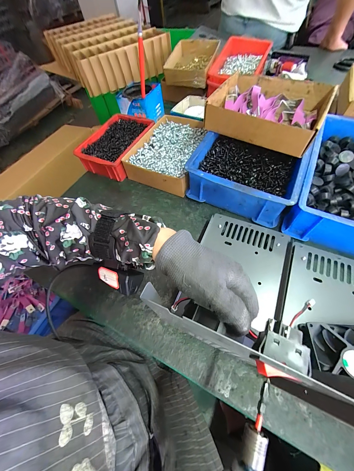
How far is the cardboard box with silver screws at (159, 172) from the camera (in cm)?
48.6
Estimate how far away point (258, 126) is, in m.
0.384
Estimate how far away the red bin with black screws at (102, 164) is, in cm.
51.3
